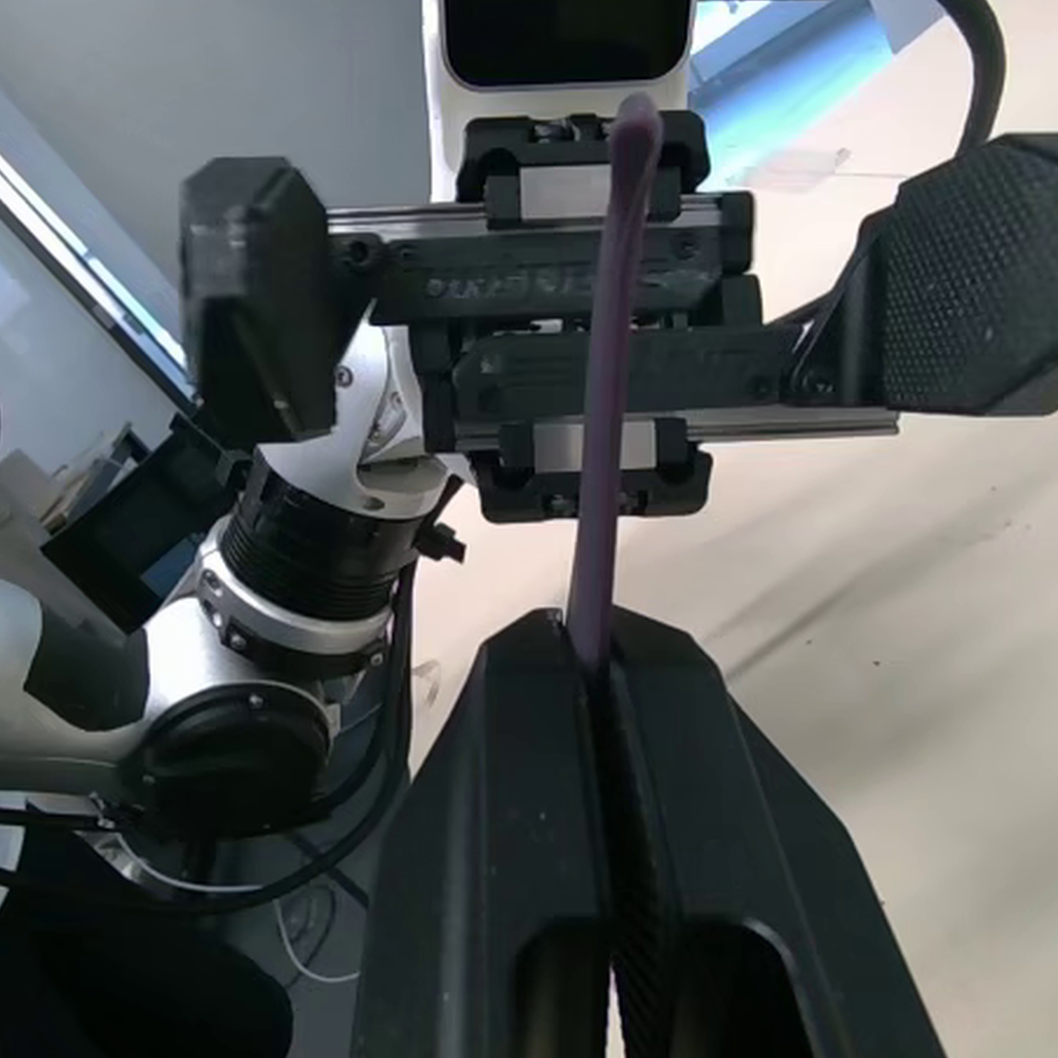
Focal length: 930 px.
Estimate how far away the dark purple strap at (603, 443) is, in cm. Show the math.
Actual size ≈ 4.7 cm
Endpoints: (581, 657), (640, 95)
Size in pixels = √((640 - 581)² + (657 - 95)²) = 565 px
Depth = focal length × actual size / size in pixels = 930 × 4.7 / 565 = 7.7 cm
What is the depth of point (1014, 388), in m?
0.089
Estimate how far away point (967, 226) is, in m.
0.092
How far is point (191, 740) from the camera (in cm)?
28.7
